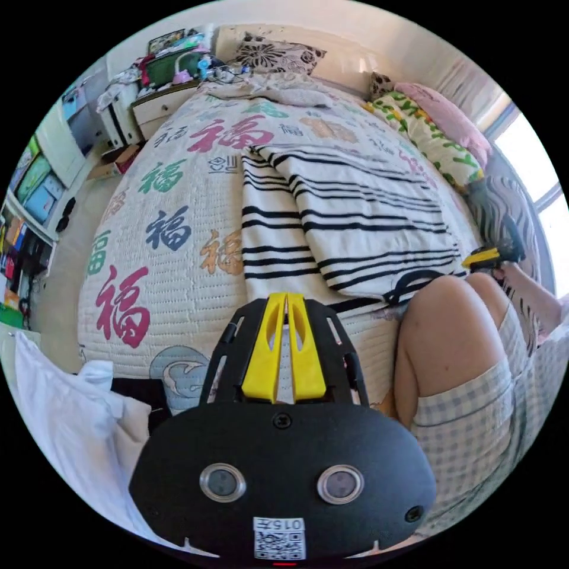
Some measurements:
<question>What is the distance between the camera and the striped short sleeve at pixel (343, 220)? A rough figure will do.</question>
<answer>25 centimeters.</answer>
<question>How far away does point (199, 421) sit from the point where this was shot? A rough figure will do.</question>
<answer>4 centimeters.</answer>
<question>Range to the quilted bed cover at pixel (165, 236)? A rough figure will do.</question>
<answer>20 centimeters.</answer>
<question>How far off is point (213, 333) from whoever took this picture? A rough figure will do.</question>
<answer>18 centimeters.</answer>
